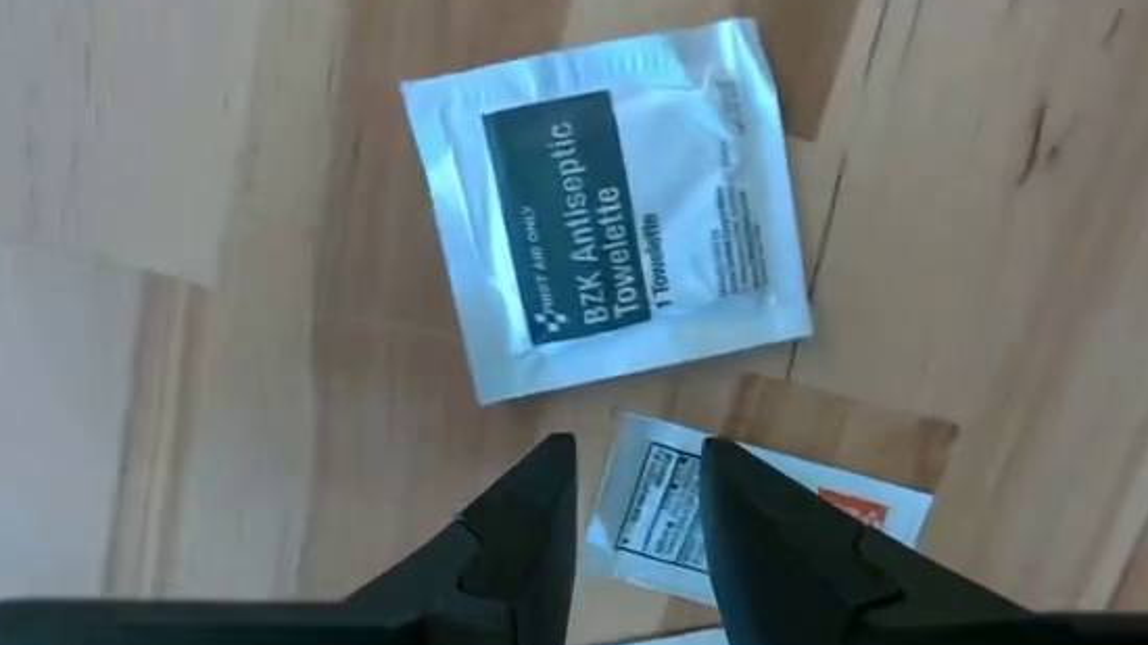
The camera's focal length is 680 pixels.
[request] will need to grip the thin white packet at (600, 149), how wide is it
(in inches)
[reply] 2.3 inches.
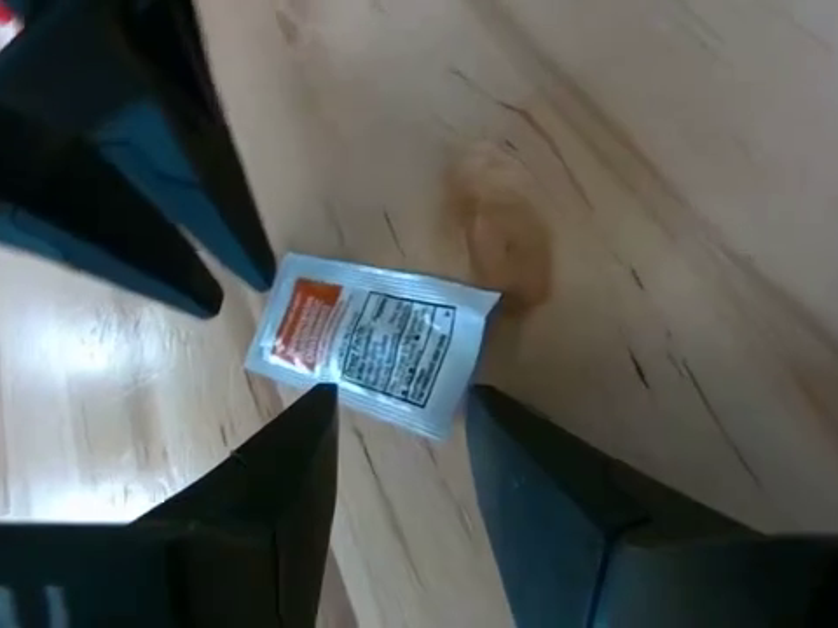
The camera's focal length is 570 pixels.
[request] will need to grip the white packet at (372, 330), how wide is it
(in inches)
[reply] 1.1 inches.
